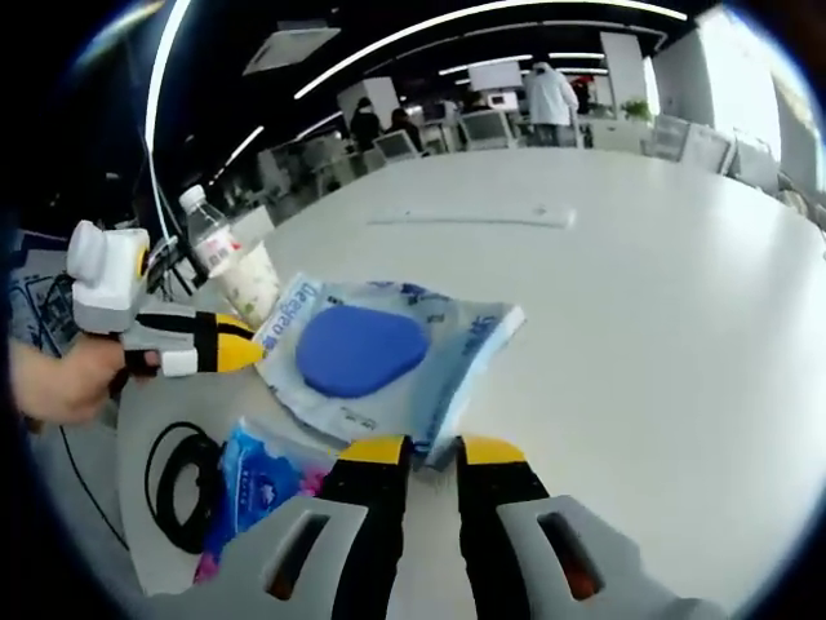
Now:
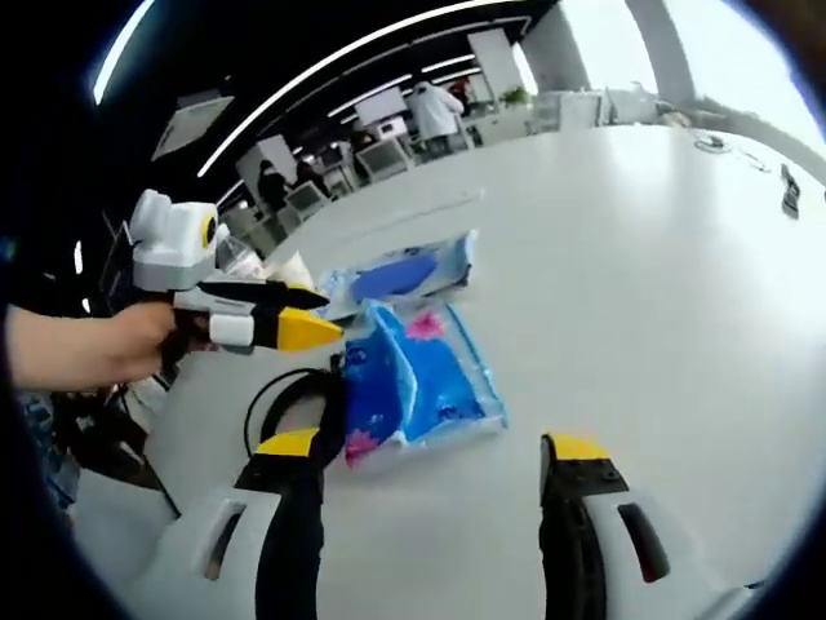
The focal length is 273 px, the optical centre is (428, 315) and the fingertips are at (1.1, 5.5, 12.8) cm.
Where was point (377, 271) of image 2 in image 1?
[348, 313]
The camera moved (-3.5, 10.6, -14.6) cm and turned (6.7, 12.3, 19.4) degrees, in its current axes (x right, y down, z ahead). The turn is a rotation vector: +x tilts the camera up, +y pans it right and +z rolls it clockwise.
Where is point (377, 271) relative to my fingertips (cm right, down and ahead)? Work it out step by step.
Match in image 1: (348, 313)
Lens distortion: small
Without the rotation = (348, 313) rotated by (-6.7, -12.3, -19.4) degrees = (289, 386)
Shift in y = 386 - 271 = 115 px
Pixels from centre = 386 - 315 = 71 px
Depth = (focal length * move down - pixels from centre * move ahead) / shift = (273 * 10.6 - 71 * (-14.6)) / 115 = (2893.8 - (-1036.6)) / 115 = 3930.4 / 115 = 34.2 cm
Right of the camera = (x - centre x) * depth / focal length = (377 - 428) * 34.2 / 273 = -6.4 cm
Down from the camera = (y - centre y) * depth / focal length = (271 - 315) * 34.2 / 273 = -5.5 cm
Offset = (right, down, depth) - fingertips = (-6.4, -5.5, 34.2) - (1.1, 5.5, 12.8) = (-7.5, -11.0, 21.4) cm
Between the fingers? no
